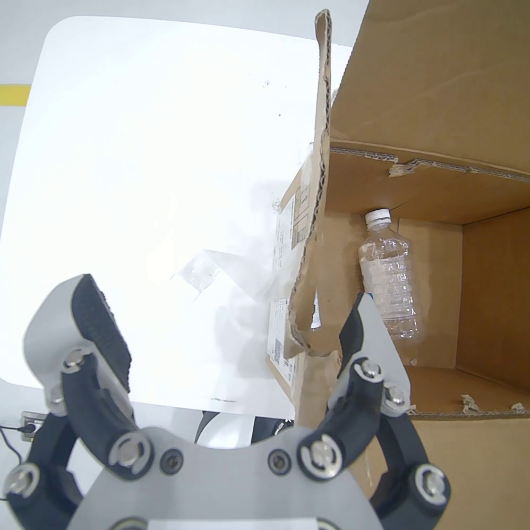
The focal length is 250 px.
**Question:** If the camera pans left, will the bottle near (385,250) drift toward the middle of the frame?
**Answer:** no

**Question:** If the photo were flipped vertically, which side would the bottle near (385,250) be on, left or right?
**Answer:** right

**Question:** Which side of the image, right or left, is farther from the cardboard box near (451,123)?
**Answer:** left

